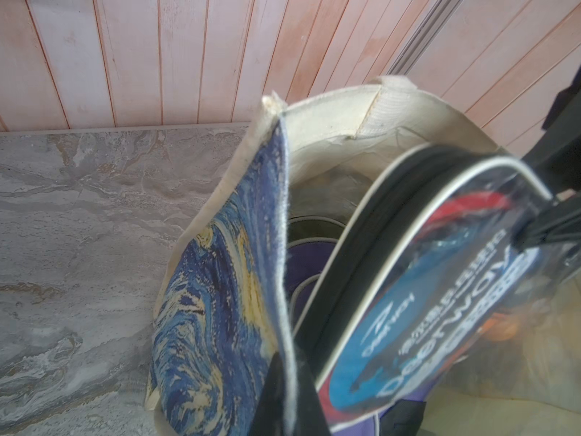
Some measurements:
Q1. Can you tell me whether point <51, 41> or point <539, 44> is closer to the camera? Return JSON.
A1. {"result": "point <51, 41>"}

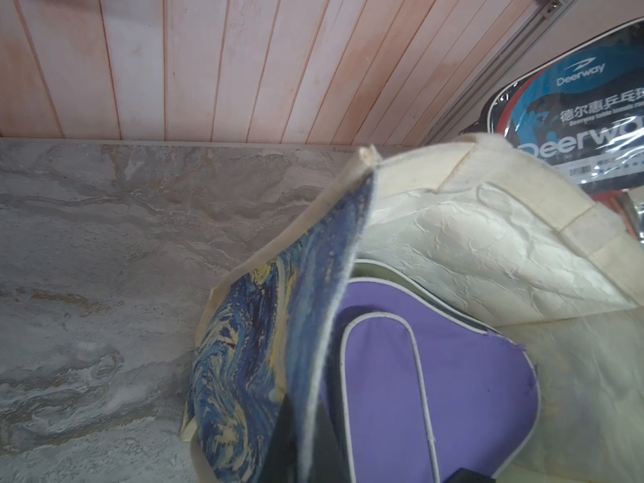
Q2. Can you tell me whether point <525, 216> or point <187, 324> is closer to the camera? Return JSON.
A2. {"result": "point <525, 216>"}

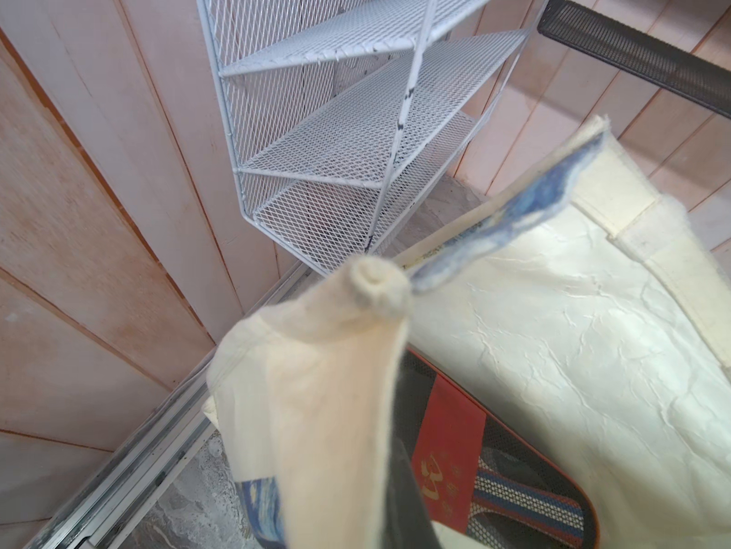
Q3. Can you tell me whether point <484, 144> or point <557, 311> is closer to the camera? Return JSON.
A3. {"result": "point <557, 311>"}

